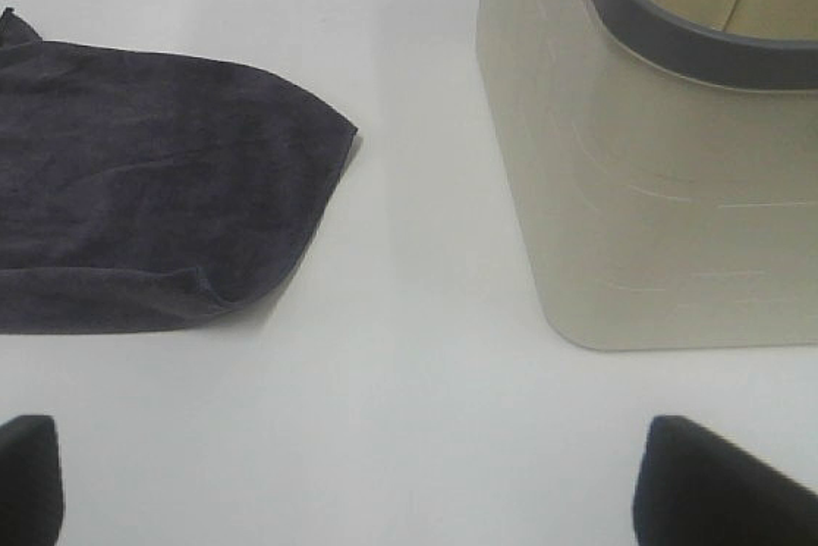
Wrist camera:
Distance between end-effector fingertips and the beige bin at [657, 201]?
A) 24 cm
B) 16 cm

A

